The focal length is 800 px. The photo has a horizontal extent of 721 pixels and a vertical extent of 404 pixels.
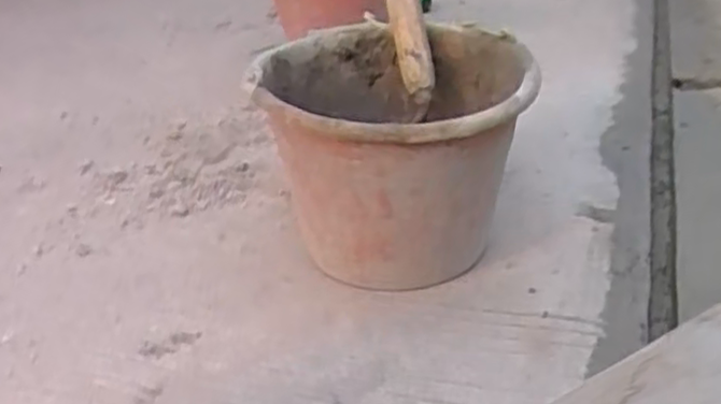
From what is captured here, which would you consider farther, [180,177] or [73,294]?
[180,177]

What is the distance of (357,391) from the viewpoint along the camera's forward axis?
639 mm

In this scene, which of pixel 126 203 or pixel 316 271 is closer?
pixel 316 271

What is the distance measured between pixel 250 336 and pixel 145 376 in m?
0.098

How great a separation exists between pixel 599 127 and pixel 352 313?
555mm

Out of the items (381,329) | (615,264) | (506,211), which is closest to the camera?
(381,329)

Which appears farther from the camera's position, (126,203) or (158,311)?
(126,203)

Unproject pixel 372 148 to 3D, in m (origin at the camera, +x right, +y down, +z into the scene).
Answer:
(0.010, -0.043, 0.653)

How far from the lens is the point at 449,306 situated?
74.5cm

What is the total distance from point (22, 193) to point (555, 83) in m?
0.774

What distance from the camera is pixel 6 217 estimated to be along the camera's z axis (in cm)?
95.8

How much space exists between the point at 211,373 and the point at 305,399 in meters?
0.091

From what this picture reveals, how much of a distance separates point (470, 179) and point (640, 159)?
43.5 cm

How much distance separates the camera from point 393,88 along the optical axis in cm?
87.0

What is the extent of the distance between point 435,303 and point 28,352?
36.7 centimetres

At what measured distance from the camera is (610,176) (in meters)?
0.977

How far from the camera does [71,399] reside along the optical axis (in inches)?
25.60

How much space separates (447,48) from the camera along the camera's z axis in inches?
33.47

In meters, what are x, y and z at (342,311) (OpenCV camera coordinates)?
(-0.017, 0.103, 0.755)

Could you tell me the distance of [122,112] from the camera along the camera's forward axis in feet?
3.881

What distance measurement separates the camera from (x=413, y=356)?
2.212 feet

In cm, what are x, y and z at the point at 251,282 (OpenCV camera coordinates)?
(-11.0, 8.1, 81.1)

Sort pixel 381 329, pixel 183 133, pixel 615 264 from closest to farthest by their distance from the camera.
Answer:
1. pixel 381 329
2. pixel 615 264
3. pixel 183 133
